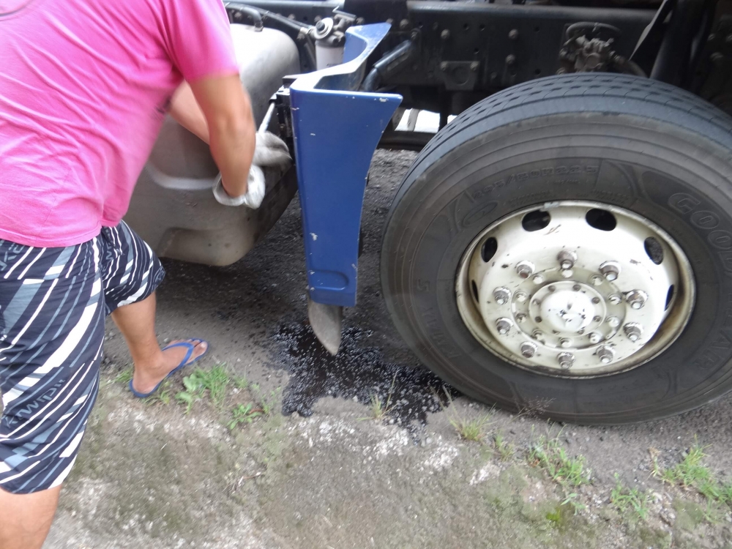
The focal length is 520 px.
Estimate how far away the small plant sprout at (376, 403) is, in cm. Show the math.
Opposite edges: (395, 371), (385, 417)
True span ≈ 17.9 cm
Apparent span = √((395 - 385)² + (417 - 371)²) = 47 px
Distance from the camera = focal length × true span / apparent span = 520 × 17.9 / 47 = 198.0 cm
